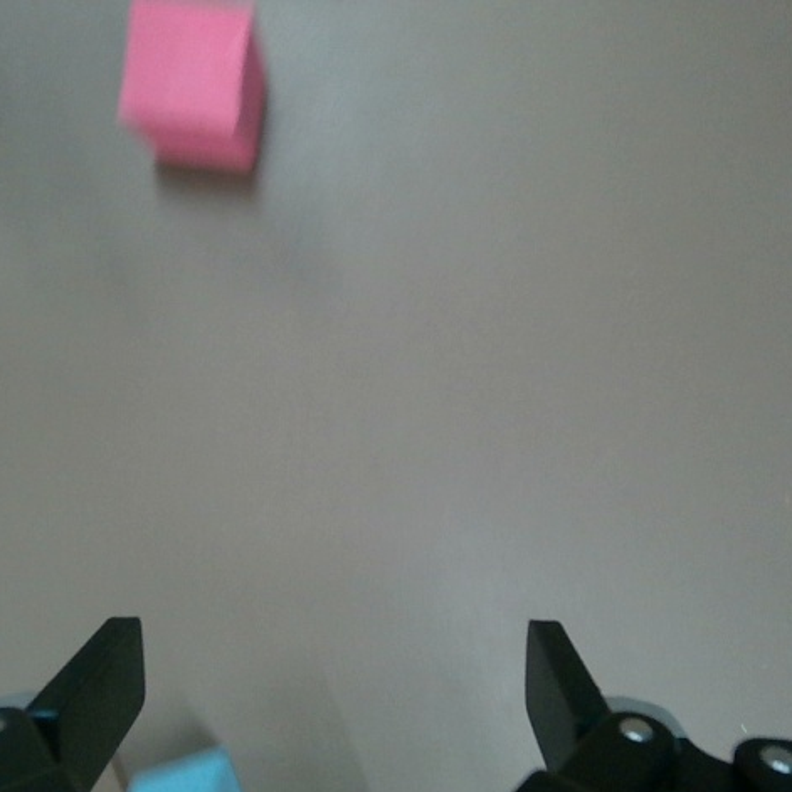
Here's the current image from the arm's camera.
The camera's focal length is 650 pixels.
**Question:** Say whether the light blue block at <199, 781> is less than 0.23 meters from the pincer tips. Write 1 for yes and 0 for no.
**Answer:** 0

